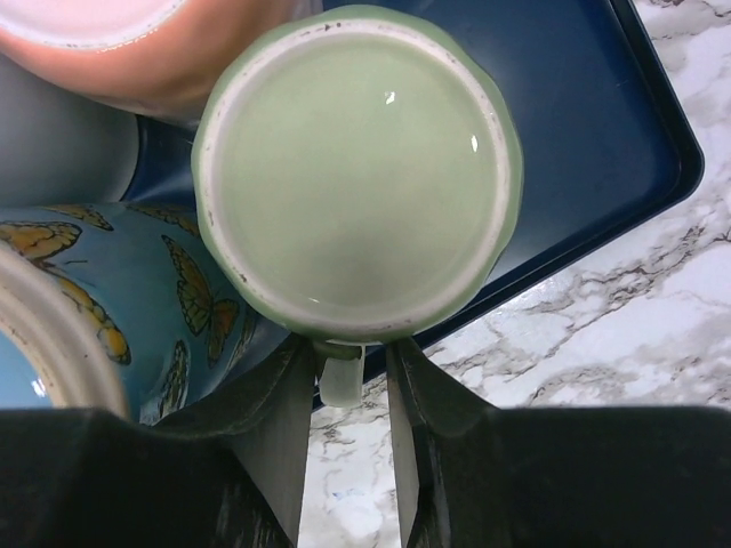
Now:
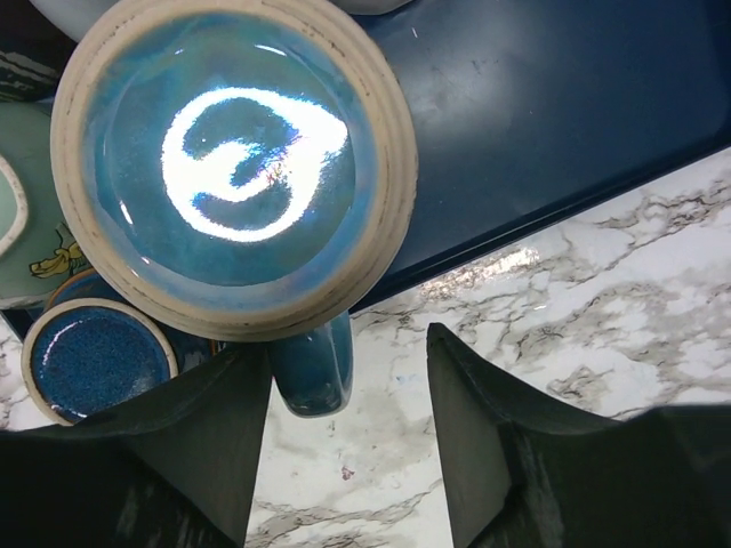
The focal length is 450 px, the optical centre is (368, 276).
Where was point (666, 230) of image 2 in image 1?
[607, 306]
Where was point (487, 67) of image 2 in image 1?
hidden
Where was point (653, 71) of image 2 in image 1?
[559, 141]
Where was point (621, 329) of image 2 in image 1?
hidden
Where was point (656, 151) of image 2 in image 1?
[579, 224]
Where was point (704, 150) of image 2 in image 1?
[634, 216]
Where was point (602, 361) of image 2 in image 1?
hidden
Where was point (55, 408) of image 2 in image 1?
out of view
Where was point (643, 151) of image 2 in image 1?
[564, 226]
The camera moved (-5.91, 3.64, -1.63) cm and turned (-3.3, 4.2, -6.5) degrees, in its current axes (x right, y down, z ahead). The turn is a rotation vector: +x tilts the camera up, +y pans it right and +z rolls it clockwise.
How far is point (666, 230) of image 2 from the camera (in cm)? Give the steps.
Same point in image 1: (607, 306)
Lens distortion: small
Corrected for the turn = (607, 306) rotated by (3.3, -4.2, 6.5) degrees = (562, 303)
Parallax in x = 562 - 666 = -104 px
Pixels from centre = 562 - 368 = 194 px
Depth = (focal length * move right - pixels from centre * move ahead) / parallax = (450 * (-5.91) - 194 * (-1.63)) / (-104) = (-2659.5 - (-316.22)) / (-104) = -2343.28 / (-104) = 22.5 cm
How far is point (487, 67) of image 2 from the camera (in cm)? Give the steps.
Same point in image 1: hidden, so can't triangulate
Depth ~ 20.1 cm
